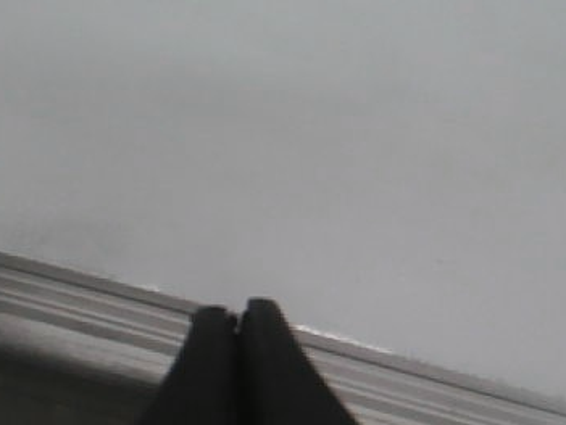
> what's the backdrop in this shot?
A plain pale grey surface fills most of the view, with a ridged metallic-looking edge running along its bottom.
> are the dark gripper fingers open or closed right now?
Closed, or nearly so
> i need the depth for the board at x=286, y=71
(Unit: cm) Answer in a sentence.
That's 21.2 cm.
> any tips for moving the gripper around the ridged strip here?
Approach slowly and keep contact light so the fingertips don't catch on the ridges or scrape the pale surface.
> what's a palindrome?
It's a word or phrase that reads the same forwards and backwards, like "level".
